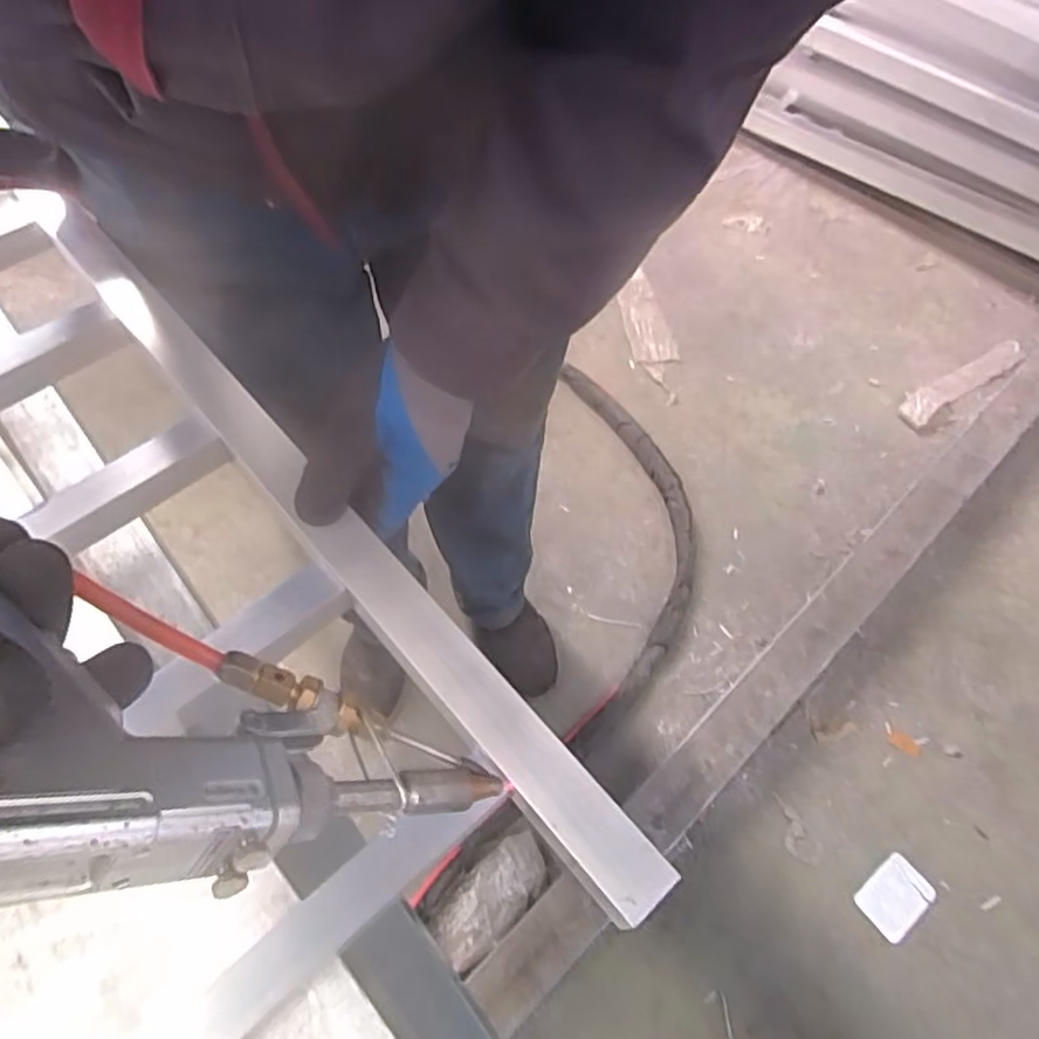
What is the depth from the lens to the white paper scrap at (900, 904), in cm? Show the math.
Opposite edges: (871, 922), (920, 873)
True span across the line of sight: about 9.9 cm
Apparent span = sqrt((920 - 871)^2 + (922 - 873)^2) = 69 px
Focal length: about 710 px
Distance = focal length * true span / apparent span = 710 * 9.9 / 69 = 101.9 cm
